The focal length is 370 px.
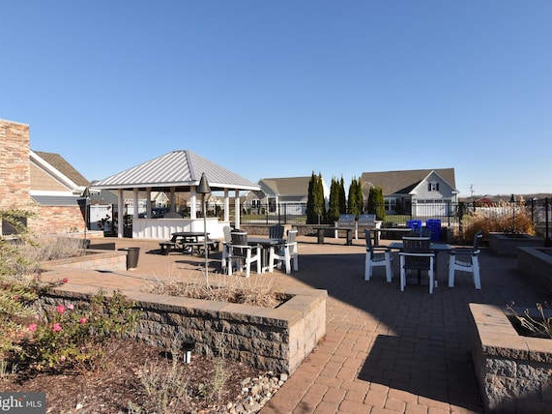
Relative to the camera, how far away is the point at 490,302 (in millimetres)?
5874

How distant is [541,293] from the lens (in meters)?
6.46

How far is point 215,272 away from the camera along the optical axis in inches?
343

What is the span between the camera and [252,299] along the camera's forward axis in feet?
13.5

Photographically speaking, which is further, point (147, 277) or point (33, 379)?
point (147, 277)

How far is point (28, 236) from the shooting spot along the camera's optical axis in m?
3.53

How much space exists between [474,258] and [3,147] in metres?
16.6

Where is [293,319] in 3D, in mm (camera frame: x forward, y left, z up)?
(3367, -162, -1037)

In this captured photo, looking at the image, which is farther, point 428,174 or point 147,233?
point 428,174

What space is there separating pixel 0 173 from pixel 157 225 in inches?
239

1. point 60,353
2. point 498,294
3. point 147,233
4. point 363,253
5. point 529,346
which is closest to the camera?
point 529,346

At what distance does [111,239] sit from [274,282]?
1314cm

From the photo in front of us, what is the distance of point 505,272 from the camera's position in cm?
864

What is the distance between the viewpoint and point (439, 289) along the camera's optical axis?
6860mm

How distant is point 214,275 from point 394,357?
201 inches

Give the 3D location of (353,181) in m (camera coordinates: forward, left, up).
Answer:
(25.69, -5.47, 1.80)

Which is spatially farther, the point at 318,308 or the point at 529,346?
the point at 318,308

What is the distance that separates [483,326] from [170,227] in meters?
15.0

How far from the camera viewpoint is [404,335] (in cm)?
445

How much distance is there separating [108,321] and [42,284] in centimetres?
178

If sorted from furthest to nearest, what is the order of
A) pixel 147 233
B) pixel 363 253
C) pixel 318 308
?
pixel 147 233 > pixel 363 253 > pixel 318 308

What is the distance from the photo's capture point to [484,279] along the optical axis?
785 centimetres

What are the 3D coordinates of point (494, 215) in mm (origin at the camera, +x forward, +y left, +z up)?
(14264, -8677, -329)
